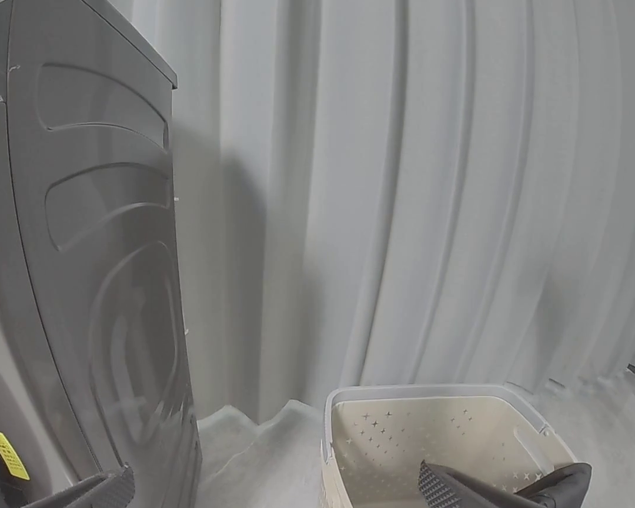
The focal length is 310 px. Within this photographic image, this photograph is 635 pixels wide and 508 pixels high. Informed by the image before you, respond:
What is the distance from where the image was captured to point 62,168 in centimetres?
16.7

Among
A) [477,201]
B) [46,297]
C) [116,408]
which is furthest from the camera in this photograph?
[477,201]

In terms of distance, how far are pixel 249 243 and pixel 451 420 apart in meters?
0.55

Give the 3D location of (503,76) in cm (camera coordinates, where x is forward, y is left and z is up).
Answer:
(69.8, -47.9, 46.8)

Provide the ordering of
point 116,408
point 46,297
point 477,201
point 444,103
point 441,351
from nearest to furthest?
point 46,297
point 116,408
point 444,103
point 477,201
point 441,351

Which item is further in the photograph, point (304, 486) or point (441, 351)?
point (441, 351)

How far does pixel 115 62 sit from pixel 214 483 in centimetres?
79.6

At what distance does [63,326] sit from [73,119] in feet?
0.50

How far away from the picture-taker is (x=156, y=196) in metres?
0.38

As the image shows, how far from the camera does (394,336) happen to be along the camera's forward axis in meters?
0.81

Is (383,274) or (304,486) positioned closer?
(304,486)

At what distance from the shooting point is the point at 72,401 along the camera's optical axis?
156 millimetres

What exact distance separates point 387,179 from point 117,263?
0.55 meters

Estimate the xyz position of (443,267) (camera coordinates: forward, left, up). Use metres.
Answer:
(0.745, -0.310, -0.025)

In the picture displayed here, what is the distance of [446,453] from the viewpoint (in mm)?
546

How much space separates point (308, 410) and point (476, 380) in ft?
1.96

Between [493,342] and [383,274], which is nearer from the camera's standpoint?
[383,274]

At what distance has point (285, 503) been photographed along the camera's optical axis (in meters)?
0.54

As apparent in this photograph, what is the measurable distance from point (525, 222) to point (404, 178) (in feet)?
1.38

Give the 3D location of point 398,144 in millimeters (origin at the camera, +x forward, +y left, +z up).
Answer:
(709, -190, 256)

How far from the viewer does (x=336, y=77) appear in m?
0.66

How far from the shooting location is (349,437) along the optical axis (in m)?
0.49

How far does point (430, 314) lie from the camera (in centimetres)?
77.0
